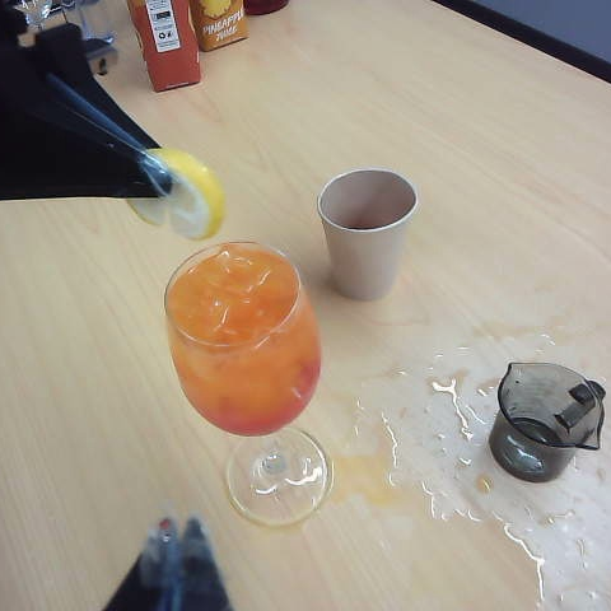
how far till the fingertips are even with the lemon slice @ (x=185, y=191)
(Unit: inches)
6.5 inches
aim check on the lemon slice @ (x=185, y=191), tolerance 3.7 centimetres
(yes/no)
yes
